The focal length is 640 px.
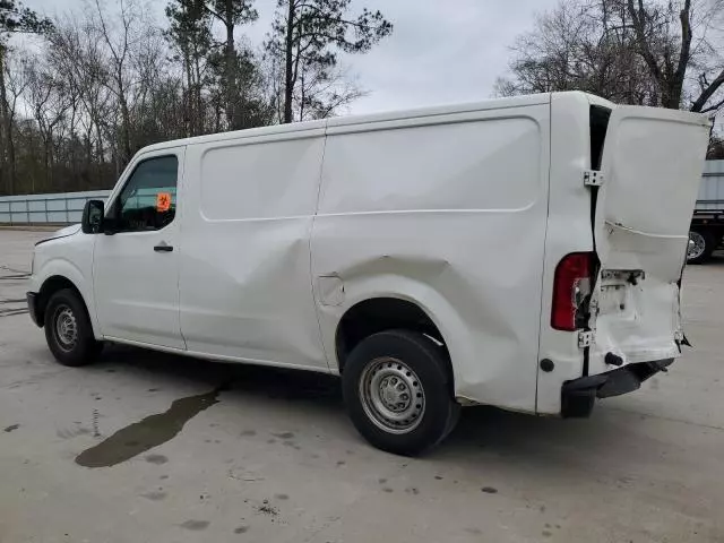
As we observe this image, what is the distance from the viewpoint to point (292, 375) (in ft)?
19.6

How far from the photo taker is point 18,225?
41031 millimetres

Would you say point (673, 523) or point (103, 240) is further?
point (103, 240)

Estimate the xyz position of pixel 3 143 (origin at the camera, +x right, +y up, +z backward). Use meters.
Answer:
(-27.36, 9.81, -48.88)

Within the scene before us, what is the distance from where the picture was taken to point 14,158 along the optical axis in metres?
47.8

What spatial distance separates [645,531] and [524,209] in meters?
1.72

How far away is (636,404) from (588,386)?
6.63ft

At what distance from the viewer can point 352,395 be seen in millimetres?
4148

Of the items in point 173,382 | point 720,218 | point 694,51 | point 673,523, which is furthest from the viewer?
point 694,51

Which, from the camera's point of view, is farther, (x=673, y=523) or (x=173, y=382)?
(x=173, y=382)

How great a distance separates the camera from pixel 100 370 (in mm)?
6160

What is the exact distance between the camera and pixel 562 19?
93.0 feet

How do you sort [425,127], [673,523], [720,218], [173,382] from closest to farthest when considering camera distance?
1. [673,523]
2. [425,127]
3. [173,382]
4. [720,218]

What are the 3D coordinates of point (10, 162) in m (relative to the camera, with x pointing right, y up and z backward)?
(-26.12, 8.12, -47.56)

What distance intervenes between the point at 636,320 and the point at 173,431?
3.19m

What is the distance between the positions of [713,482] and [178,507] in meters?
3.01

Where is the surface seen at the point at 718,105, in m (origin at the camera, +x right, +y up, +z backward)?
(14.37, 6.67, -25.75)

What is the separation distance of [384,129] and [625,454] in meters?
2.60

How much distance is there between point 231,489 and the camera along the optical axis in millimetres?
3604

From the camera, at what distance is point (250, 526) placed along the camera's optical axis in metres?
3.20

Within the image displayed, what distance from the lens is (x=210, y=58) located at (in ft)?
97.7

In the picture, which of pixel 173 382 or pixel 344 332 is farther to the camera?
pixel 173 382

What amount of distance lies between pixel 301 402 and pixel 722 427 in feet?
10.3
